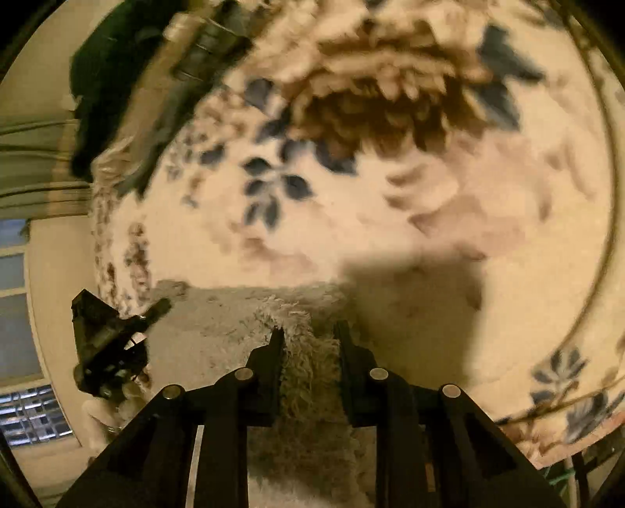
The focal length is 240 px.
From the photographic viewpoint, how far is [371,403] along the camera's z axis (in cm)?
6.7

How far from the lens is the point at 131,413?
173mm

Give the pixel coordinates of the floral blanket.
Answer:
(410, 219)
